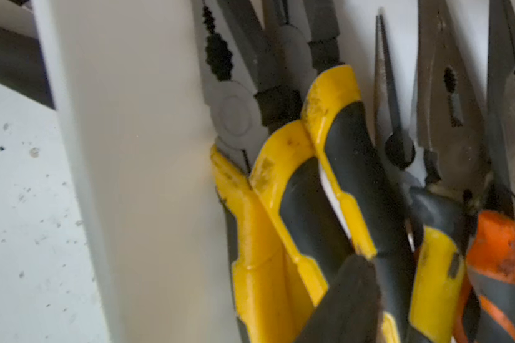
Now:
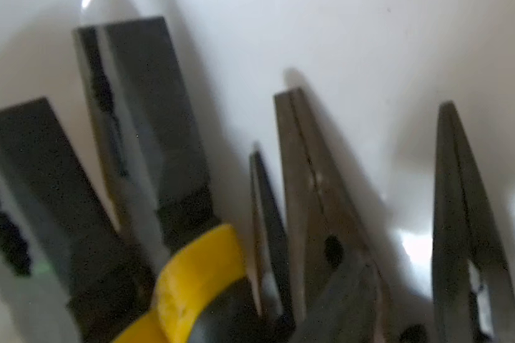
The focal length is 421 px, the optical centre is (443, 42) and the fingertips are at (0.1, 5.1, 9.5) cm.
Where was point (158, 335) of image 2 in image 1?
[305, 134]
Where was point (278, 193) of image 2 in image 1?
[395, 42]
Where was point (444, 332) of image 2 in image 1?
[502, 134]
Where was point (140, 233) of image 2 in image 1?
[292, 65]
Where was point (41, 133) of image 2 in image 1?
out of view
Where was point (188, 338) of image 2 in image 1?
[328, 131]
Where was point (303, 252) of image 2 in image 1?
[431, 74]
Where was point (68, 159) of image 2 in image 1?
[249, 9]
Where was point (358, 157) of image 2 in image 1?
[464, 13]
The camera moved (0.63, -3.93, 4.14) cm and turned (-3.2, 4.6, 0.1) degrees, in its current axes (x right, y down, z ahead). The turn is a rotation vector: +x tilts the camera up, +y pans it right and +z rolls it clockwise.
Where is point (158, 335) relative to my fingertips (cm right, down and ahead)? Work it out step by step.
In image 1: (305, 134)
Lens distortion: small
With the camera's turn undone = (305, 134) rotated by (3.2, -4.6, -0.1) degrees = (268, 112)
Parallax in y = 112 − 335 = -223 px
Pixels from centre = 112 − 42 = 70 px
Depth = (focal length × move down − pixels from centre × move ahead) / parallax = (421 × (-3.93) − 70 × 4.14) / (-223) = (-1654.53 − 289.8) / (-223) = -1944.33 / (-223) = 8.7 cm
Right of the camera ≈ -5.9 cm
Down from the camera ≈ 5.7 cm
Offset = (right, down, depth) − fingertips = (-5.9, 5.7, 8.7) − (0.1, 5.1, 9.5) = (-6.0, 0.6, -0.8) cm
Is that point where the fingertips would close? no
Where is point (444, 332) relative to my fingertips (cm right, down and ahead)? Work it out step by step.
In image 1: (502, 134)
Lens distortion: small
With the camera's turn undone = (502, 134) rotated by (3.2, -4.6, -0.1) degrees = (468, 109)
Parallax in y = 109 − 332 = -223 px
Pixels from centre = 109 − 42 = 67 px
Depth = (focal length × move down − pixels from centre × move ahead) / parallax = (421 × (-3.93) − 67 × 4.14) / (-223) = (-1654.53 − 277.38) / (-223) = -1931.91 / (-223) = 8.7 cm
Right of the camera ≈ 0.0 cm
Down from the camera ≈ 5.6 cm
Offset = (right, down, depth) − fingertips = (0.0, 5.6, 8.7) − (0.1, 5.1, 9.5) = (-0.1, 0.5, -0.8) cm
Is that point where the fingertips would close? yes
